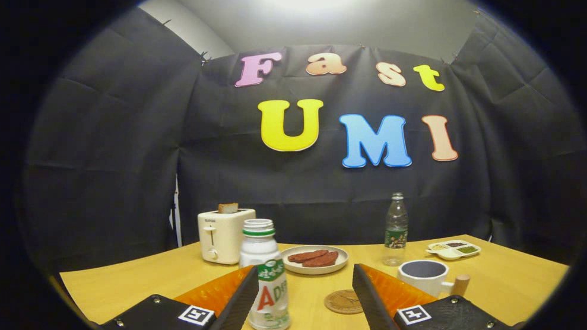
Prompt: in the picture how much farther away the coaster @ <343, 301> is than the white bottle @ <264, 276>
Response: 0.071 meters.

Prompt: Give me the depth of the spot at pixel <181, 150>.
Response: 0.999 meters.

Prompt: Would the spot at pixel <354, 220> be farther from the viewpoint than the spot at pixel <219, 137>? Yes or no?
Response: No.

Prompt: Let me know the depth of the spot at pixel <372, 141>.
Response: 0.870 meters.

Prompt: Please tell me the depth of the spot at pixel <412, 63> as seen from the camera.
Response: 0.915 meters.

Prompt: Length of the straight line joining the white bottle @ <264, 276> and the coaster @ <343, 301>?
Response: 0.195 meters.

